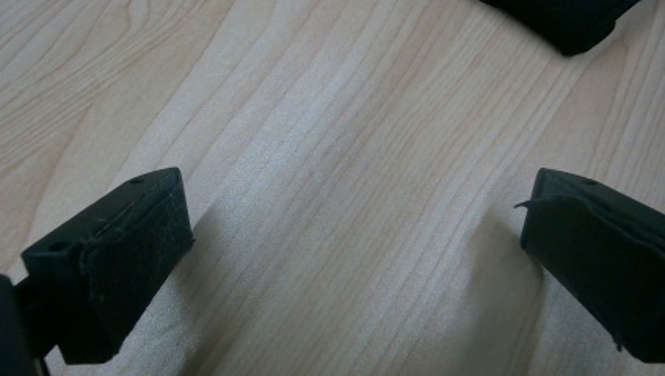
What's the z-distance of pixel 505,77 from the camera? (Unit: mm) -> Around 118 mm.
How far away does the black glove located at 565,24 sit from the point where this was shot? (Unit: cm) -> Around 11.7 cm.
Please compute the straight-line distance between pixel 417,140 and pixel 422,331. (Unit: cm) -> Around 5.6 cm.
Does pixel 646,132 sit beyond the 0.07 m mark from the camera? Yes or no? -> yes
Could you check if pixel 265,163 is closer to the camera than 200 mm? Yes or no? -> yes
